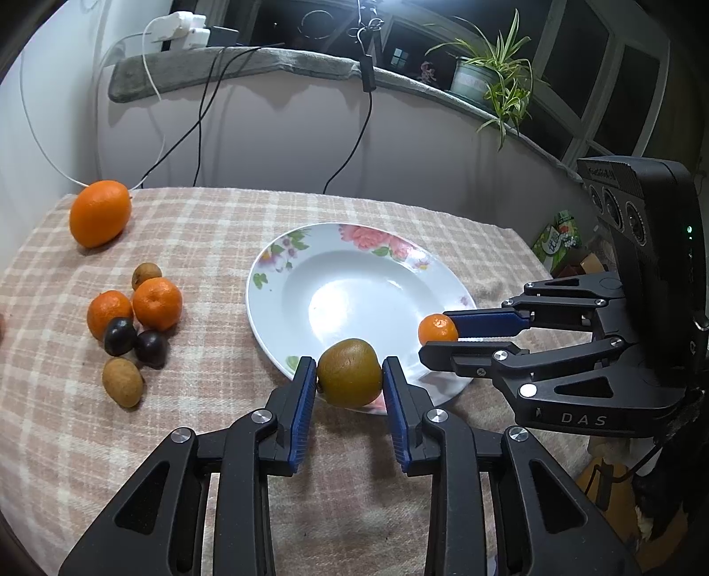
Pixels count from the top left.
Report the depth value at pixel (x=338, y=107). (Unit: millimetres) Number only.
386
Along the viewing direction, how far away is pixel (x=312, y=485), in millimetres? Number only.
123
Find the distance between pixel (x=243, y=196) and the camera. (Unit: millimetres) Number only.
305
